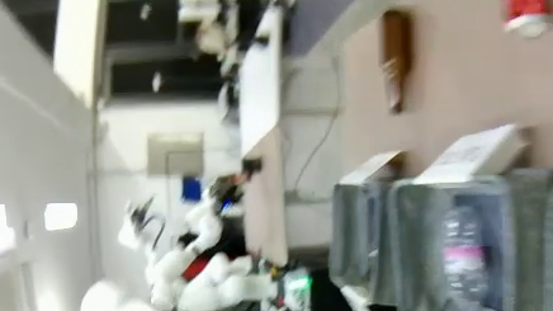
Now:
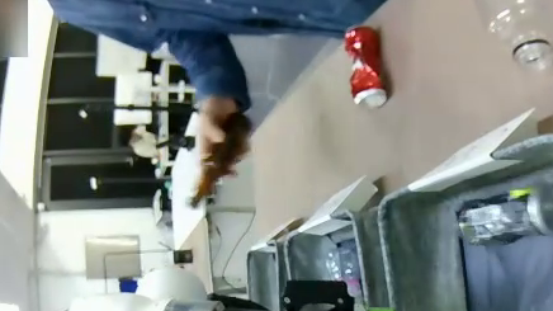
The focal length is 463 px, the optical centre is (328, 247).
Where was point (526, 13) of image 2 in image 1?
out of view
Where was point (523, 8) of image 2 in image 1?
out of view
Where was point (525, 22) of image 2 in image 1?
out of view
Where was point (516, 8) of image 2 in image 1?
out of view
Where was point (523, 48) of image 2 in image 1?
out of view
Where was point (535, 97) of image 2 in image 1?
out of view
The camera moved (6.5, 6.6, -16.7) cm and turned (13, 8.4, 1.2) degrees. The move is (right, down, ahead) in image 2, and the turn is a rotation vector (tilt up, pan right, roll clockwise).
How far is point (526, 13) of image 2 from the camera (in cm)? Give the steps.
In image 1: out of view, so can't triangulate
Depth ~ 40.5 cm
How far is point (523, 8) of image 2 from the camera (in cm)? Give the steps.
In image 1: out of view, so can't triangulate
Depth ~ 40.7 cm
